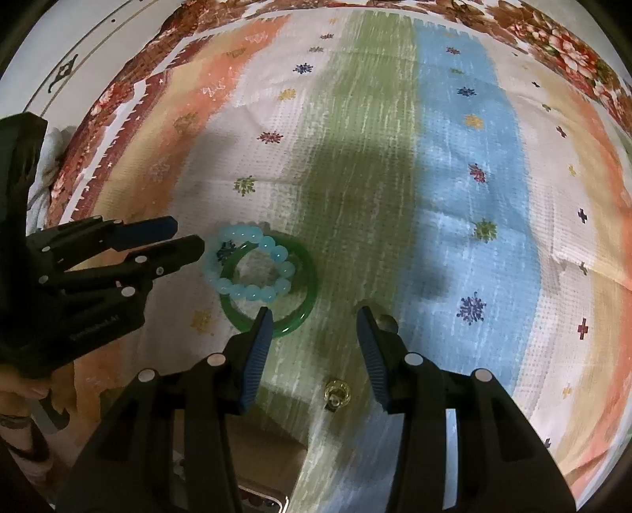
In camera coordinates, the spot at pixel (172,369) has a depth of 16 cm.
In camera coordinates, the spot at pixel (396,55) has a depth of 21 cm.
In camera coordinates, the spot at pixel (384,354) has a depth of 8 cm.
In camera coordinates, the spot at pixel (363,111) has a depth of 19 cm.
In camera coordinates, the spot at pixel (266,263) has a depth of 17 cm.
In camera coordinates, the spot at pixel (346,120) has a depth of 19 cm.
